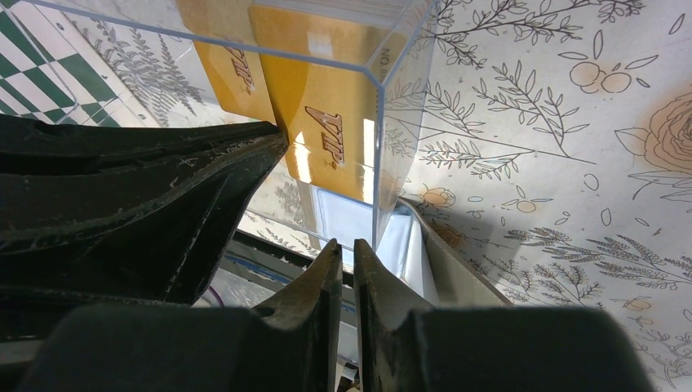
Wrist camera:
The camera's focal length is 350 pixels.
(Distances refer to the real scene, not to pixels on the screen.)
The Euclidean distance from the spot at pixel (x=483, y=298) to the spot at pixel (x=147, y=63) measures 24.6 cm.
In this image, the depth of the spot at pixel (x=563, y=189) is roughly 16.5 cm.
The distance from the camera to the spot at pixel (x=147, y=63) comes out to 22.1 cm.
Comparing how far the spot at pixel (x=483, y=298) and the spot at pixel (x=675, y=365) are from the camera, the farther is the spot at pixel (x=675, y=365).
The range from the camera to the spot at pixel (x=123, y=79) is 24.8 cm.
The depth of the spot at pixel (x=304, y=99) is 13.4 cm.
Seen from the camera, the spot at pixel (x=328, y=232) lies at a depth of 27.3 cm.
